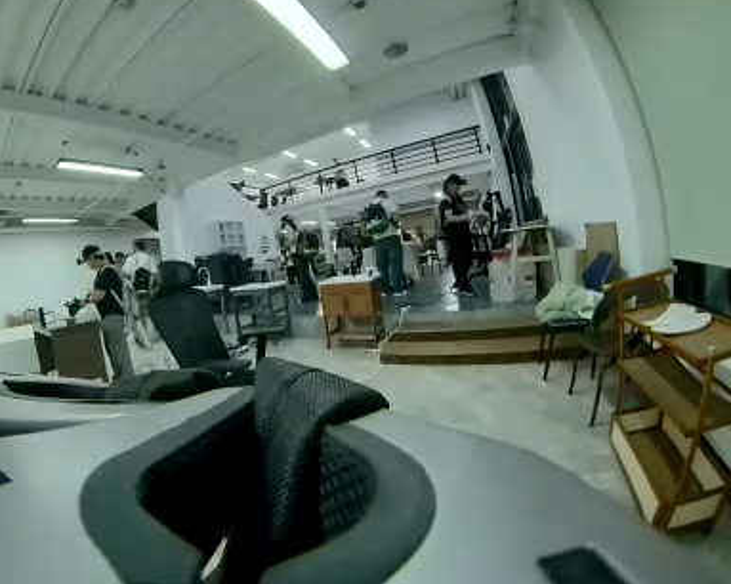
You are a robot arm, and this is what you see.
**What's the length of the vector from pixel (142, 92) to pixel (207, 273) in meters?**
2.89

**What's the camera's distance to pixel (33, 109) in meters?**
1.00

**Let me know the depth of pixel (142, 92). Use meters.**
1.66

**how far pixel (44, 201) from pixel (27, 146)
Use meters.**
2.00

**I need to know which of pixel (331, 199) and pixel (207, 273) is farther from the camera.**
pixel (331, 199)

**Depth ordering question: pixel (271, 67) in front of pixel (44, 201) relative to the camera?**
Yes

